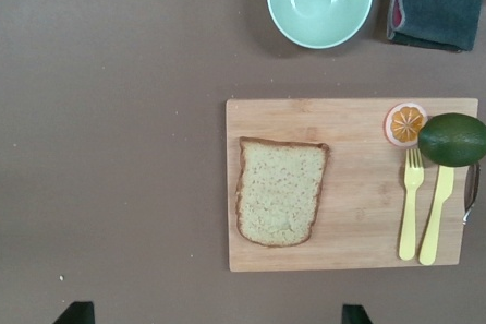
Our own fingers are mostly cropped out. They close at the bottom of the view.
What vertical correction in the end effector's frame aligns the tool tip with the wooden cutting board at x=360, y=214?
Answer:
down by 0.061 metres
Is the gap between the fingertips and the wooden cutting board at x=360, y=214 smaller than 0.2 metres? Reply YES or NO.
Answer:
NO
